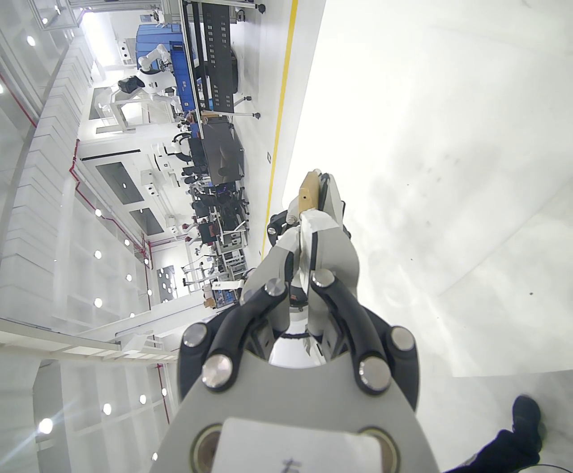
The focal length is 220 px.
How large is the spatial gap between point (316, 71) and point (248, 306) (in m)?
0.48

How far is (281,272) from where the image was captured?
0.318 feet

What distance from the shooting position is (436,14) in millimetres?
214

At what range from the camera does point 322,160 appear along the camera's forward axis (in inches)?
18.90

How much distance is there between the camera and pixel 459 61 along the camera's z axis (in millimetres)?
212

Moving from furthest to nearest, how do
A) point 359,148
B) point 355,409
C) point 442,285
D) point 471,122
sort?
point 359,148 → point 442,285 → point 471,122 → point 355,409

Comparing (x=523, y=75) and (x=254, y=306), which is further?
(x=523, y=75)

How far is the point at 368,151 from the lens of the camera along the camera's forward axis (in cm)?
35.6

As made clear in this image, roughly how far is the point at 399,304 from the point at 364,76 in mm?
387

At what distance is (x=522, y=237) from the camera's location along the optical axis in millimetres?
208

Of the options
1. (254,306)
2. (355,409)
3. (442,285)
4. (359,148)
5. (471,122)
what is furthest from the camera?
(359,148)

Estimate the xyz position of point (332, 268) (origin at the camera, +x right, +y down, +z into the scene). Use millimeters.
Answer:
(19, 19, 100)

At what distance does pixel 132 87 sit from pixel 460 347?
364.4 centimetres

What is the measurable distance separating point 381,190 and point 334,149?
13.7cm

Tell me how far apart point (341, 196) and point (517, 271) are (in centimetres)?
29.3

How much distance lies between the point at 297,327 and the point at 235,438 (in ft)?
0.76

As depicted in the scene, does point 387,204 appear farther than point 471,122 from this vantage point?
Yes

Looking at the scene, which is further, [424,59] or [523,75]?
[424,59]

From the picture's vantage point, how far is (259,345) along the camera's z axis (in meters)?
0.08

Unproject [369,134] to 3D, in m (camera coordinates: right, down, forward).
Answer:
(0.126, -0.148, 0.345)

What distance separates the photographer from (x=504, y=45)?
0.577ft

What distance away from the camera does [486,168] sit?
220 millimetres

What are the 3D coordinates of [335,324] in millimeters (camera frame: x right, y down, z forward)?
(17, 37, 81)
